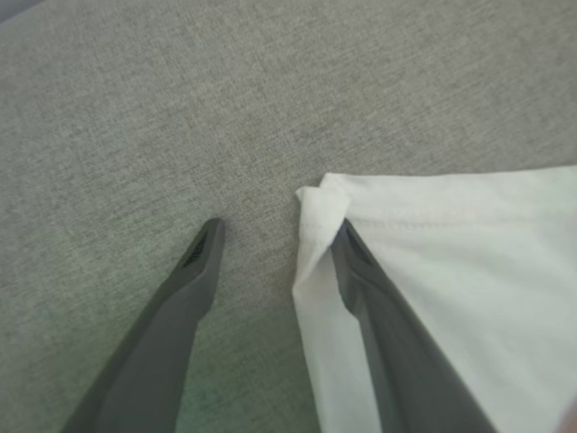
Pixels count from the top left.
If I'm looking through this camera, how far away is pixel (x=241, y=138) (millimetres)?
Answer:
Roughly 92 millimetres.
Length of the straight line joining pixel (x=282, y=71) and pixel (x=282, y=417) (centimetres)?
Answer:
About 11.1 centimetres, straight-line.
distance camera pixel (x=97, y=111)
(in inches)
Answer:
3.4 inches or so.
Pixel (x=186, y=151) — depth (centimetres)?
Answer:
It's roughly 9.0 centimetres from the lens.
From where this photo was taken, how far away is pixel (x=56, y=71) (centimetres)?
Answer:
About 8.7 centimetres from the camera.
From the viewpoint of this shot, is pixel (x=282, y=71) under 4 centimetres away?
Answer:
nope
